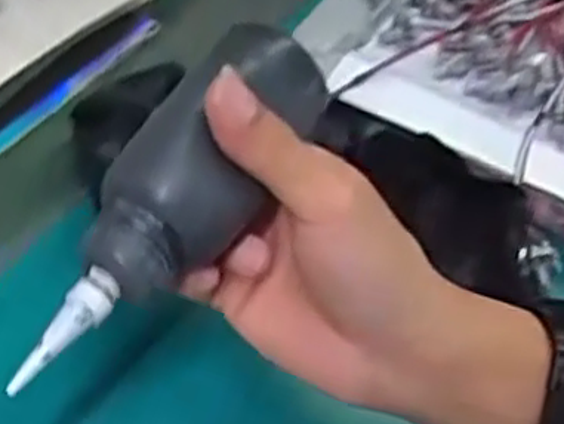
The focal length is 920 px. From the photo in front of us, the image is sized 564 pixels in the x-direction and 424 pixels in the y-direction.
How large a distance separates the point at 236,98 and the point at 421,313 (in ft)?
0.32

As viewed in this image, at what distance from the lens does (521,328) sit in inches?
12.98

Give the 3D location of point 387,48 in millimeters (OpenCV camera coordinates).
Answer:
(54, -85, 508)

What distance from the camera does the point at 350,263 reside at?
31.0 cm

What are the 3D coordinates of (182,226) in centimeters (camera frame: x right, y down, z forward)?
(-3.2, 0.5, 29.3)

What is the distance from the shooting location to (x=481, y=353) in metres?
0.32

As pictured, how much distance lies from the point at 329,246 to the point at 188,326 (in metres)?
0.08

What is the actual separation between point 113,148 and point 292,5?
0.27 m

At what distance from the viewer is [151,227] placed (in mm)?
290

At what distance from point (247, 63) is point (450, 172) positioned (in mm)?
155

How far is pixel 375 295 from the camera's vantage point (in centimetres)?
31.5

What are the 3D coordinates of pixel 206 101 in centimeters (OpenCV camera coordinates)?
(-2.4, -3.4, 29.3)

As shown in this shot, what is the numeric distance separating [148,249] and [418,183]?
0.18 meters

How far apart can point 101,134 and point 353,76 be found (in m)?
0.13

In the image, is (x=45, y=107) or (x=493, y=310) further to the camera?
(x=45, y=107)

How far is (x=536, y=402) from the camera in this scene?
0.32 m

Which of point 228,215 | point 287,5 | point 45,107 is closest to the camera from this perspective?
point 228,215

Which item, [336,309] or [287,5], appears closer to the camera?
[336,309]

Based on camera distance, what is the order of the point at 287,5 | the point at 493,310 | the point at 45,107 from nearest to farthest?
the point at 493,310, the point at 45,107, the point at 287,5

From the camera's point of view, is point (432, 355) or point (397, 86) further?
point (397, 86)

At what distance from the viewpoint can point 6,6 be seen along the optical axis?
0.44 meters

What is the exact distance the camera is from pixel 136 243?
0.29 metres

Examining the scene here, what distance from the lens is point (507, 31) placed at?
1.648 feet
